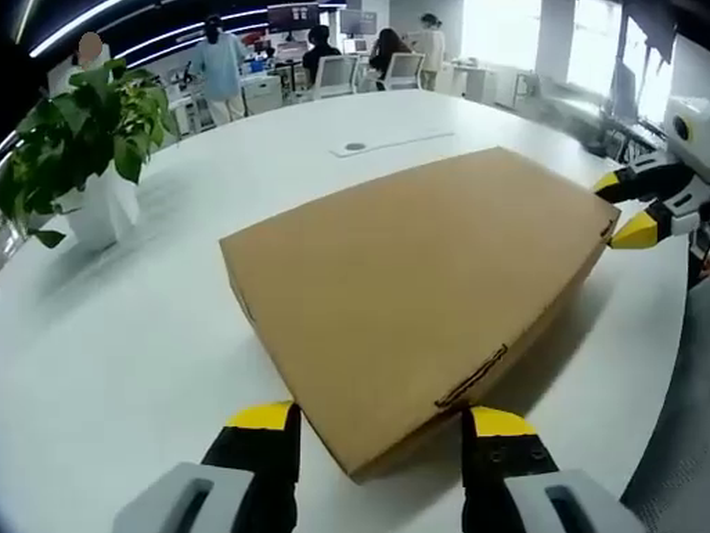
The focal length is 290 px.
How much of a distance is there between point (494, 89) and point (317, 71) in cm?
335.3

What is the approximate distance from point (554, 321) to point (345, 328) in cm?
20.7

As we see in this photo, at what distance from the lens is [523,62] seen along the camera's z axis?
3186 mm

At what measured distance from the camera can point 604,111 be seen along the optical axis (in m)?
0.67

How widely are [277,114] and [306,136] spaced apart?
1.118 feet

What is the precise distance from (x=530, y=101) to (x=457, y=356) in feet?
16.51

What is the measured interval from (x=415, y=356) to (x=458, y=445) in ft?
0.35

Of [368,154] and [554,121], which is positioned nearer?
[368,154]

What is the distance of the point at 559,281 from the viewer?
4.84 inches

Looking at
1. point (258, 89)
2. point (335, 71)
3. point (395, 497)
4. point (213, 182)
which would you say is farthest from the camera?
point (258, 89)

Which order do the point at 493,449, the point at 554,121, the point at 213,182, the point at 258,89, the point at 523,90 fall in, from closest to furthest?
the point at 493,449, the point at 213,182, the point at 554,121, the point at 258,89, the point at 523,90

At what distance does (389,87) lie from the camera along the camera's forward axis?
252.6 centimetres

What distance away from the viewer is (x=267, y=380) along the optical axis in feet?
0.66

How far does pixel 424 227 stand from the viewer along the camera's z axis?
160mm

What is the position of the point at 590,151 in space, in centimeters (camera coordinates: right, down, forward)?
(66.2, -33.9, 58.4)

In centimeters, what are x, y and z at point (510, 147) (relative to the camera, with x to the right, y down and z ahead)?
(33.4, -26.6, 53.7)

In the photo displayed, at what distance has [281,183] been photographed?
0.44 m

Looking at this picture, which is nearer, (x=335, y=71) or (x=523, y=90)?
(x=335, y=71)

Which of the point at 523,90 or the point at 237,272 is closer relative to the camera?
the point at 237,272

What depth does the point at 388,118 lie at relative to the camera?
27.46 inches

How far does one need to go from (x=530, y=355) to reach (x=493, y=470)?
0.558 feet

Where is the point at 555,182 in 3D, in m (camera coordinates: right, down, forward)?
(0.179, -0.078, 0.210)

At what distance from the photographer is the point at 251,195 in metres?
0.41
